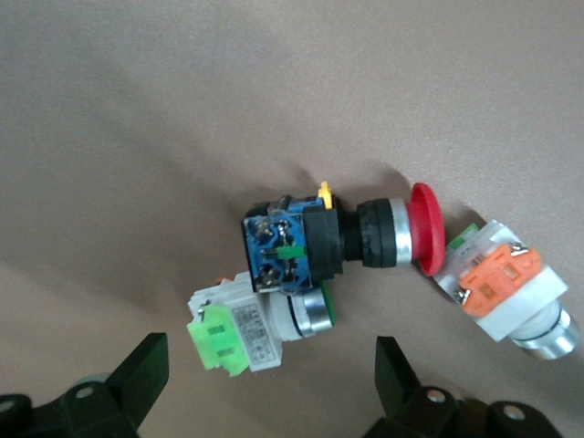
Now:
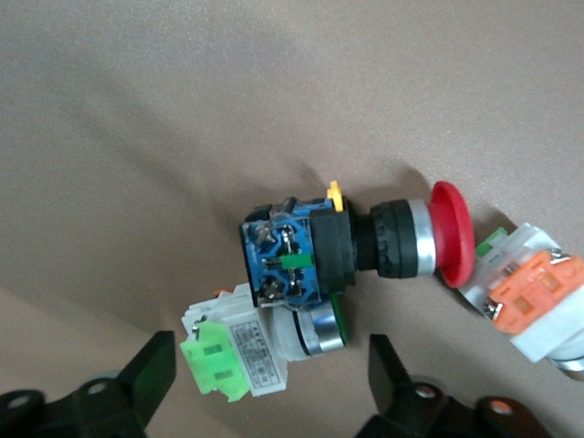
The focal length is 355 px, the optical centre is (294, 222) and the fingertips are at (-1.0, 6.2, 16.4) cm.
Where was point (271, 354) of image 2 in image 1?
[268, 333]
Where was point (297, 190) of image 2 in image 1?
[292, 188]
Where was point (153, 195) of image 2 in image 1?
[162, 192]
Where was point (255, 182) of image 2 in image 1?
[254, 181]
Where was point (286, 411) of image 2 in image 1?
[282, 387]
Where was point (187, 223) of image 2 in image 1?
[192, 216]
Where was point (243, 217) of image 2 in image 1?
[243, 213]
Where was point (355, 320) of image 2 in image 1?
[343, 305]
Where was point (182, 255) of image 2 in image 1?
[187, 246]
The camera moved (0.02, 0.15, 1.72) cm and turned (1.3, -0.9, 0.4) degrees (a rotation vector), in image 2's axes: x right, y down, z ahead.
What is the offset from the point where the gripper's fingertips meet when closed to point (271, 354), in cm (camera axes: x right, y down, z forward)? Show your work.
Same point in image 1: (268, 333)
Lens distortion: small
With the camera's turn undone = (268, 333) rotated by (-1.3, 0.9, -0.4) degrees = (274, 342)
Parallax in y = 342 - 354 = -12 px
Pixels from centre = 342 - 222 = 120 px
Depth = (focal length · move down - pixels from centre · move ahead) / parallax = (355 · 0.15 - 120 · 1.72) / (-12) = (53.25 - 206.4) / (-12) = -153.15 / (-12) = 12.8 cm
Right of the camera = (x - centre x) · depth / focal length = (271 - 294) · 12.8 / 355 = -0.8 cm
Down from the camera = (y - centre y) · depth / focal length = (354 - 222) · 12.8 / 355 = 4.8 cm
From the fingertips = (right, down, depth) - fingertips = (-0.8, 4.8, 12.8) - (-1.0, 6.2, 16.4) = (0.2, -1.4, -3.6) cm
Would the fingertips close on that exact spot? maybe
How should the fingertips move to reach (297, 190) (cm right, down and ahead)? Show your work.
Same point in image 1: (292, 188)
Lens distortion: small
With the camera's turn undone = (292, 188) rotated by (-1.3, 0.9, -0.4) degrees = (297, 196)
Parallax in y = 196 - 190 = 6 px, too small to triangulate
Depth ≈ 14.5 cm
Right of the camera = (x - centre x) · depth / focal length = (297 - 294) · 14.5 / 355 = 0.1 cm
Down from the camera = (y - centre y) · depth / focal length = (190 - 222) · 14.5 / 355 = -1.3 cm
From the fingertips = (right, down, depth) - fingertips = (0.1, -1.3, 14.5) - (-1.0, 6.2, 16.4) = (1.1, -7.5, -1.9) cm
Would the fingertips close on that exact spot? no
